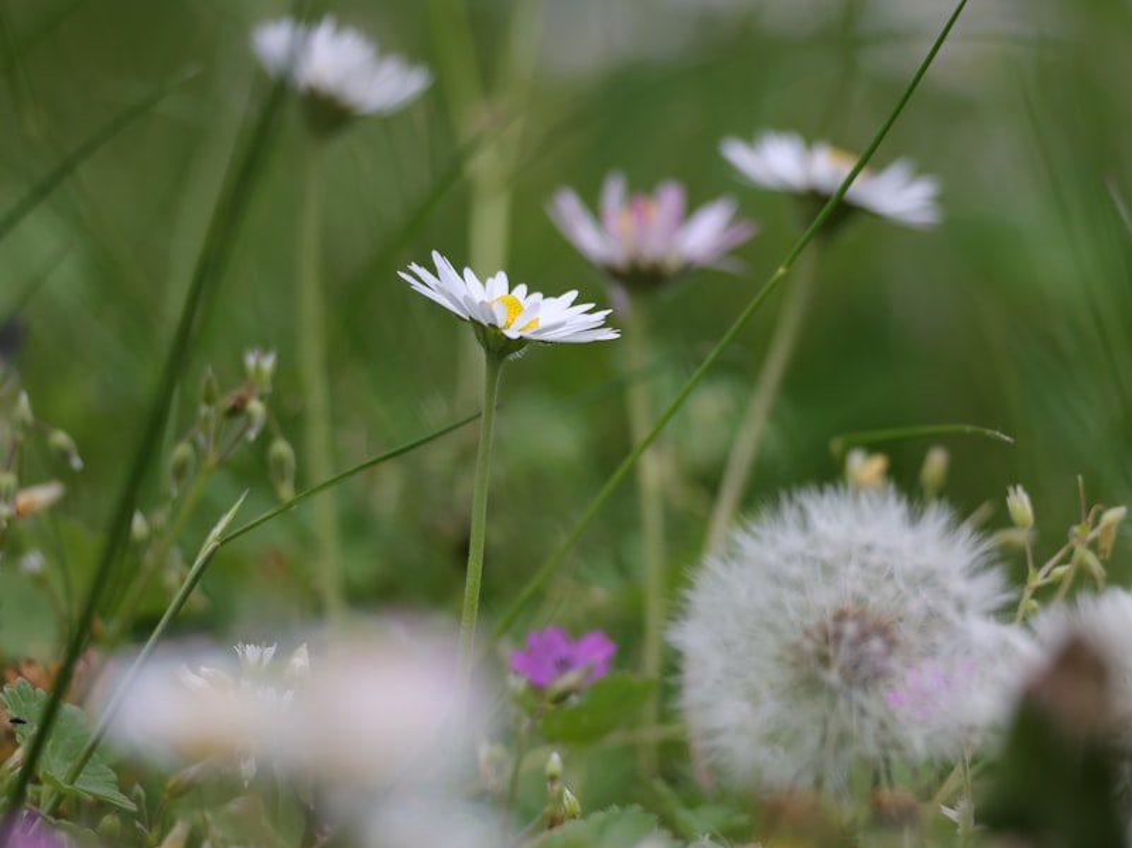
Q1. I'd like the real length of the out-of-focus daisy at (x=831, y=171), please.
A1. 28 millimeters

Q2. Depth reading at the daisy stem at (x=646, y=513)?
A2. 280 millimeters

